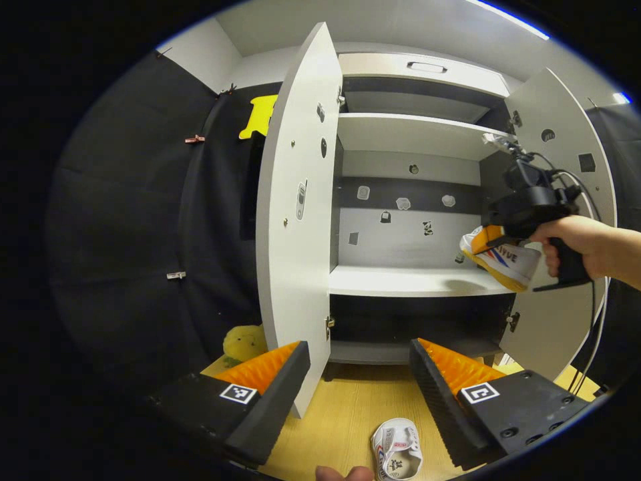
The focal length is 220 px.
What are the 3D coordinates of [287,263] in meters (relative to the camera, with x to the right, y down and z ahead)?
(-0.038, 0.029, 0.239)

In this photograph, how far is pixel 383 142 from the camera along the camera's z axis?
22.28 inches

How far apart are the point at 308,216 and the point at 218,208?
776 millimetres

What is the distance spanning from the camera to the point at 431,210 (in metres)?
0.625

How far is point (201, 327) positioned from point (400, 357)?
0.950 meters

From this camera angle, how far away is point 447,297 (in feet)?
1.961

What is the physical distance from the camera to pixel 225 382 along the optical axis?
82mm

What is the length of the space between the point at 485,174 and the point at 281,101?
674mm

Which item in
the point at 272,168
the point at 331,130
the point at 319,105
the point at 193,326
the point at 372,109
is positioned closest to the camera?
the point at 272,168

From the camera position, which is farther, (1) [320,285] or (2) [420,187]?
(2) [420,187]

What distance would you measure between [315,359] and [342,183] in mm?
584

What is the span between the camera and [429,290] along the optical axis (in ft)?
1.322

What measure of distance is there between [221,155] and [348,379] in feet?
3.762

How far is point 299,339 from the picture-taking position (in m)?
0.264

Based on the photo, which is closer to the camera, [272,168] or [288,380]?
[288,380]

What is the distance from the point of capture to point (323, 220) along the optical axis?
38.6 cm

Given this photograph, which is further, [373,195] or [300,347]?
[373,195]

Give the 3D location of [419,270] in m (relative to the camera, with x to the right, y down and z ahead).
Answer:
(0.299, 0.107, 0.594)

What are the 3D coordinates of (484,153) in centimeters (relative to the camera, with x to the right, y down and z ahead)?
(50.5, -32.4, 47.9)

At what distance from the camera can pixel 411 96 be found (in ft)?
1.539

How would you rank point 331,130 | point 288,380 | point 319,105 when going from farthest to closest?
point 331,130
point 319,105
point 288,380

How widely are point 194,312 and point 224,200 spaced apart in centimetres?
62.9

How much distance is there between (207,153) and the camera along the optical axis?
0.896 meters
